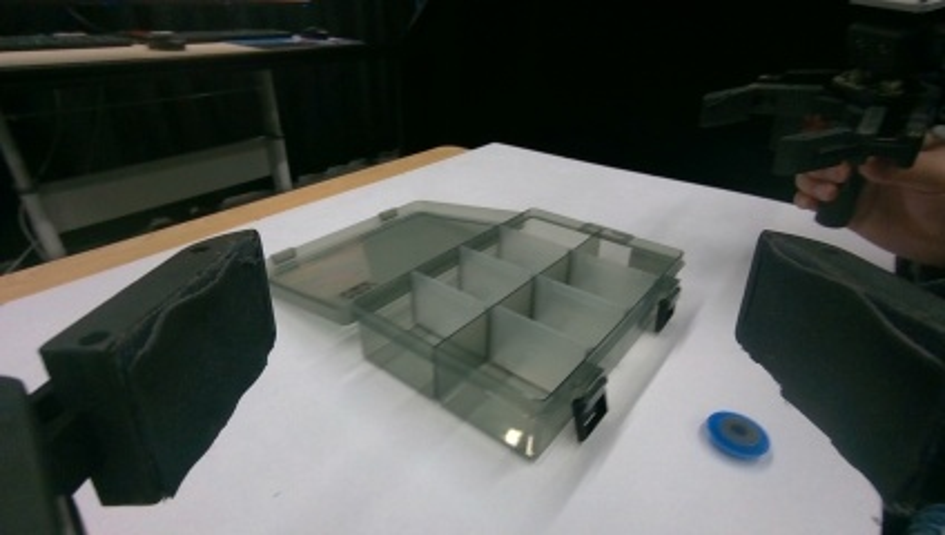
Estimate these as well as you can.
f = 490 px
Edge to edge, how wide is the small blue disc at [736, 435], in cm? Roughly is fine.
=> That'd be about 3 cm.
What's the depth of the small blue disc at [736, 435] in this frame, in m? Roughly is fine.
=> It's 0.24 m away.
